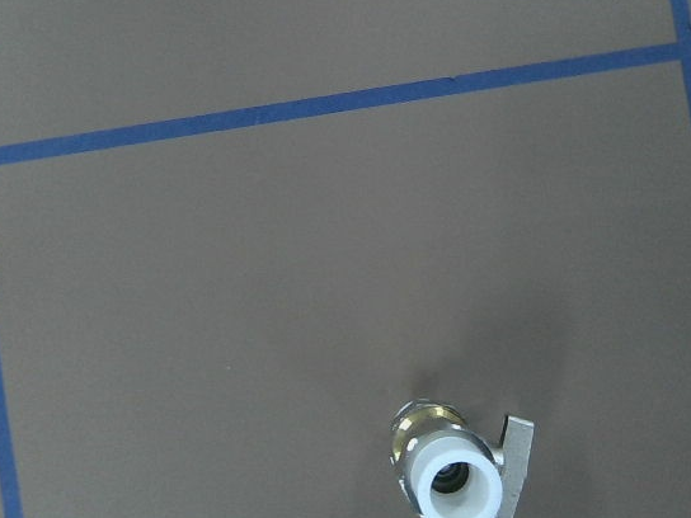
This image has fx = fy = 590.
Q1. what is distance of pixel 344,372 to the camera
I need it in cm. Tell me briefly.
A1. About 31.3 cm.

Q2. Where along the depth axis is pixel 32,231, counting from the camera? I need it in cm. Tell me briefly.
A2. About 31.1 cm from the camera.

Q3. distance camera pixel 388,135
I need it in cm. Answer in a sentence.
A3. It's roughly 31.6 cm from the lens.

